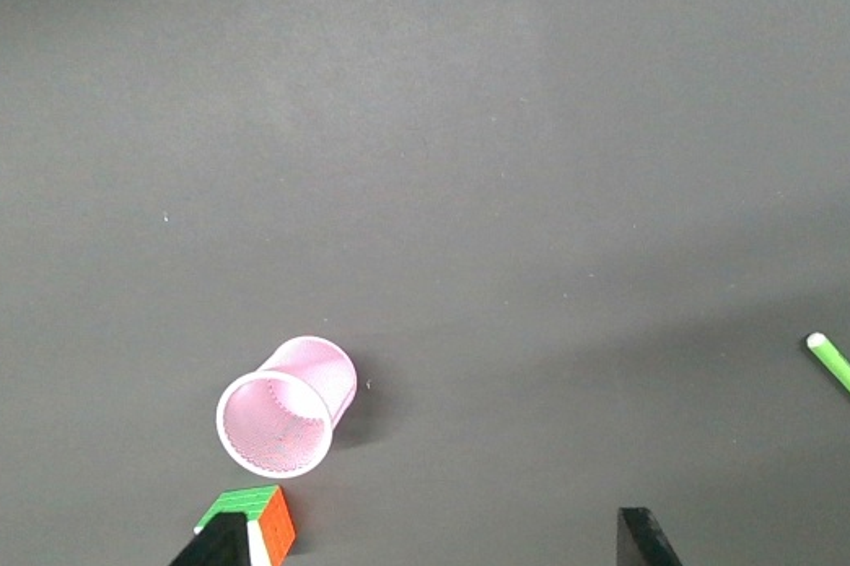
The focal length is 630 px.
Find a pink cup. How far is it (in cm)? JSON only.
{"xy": [280, 412], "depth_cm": 54.3}
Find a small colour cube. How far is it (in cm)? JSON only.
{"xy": [269, 524], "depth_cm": 56.7}
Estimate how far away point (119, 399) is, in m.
0.590
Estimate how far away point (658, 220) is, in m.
0.514
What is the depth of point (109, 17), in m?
0.497
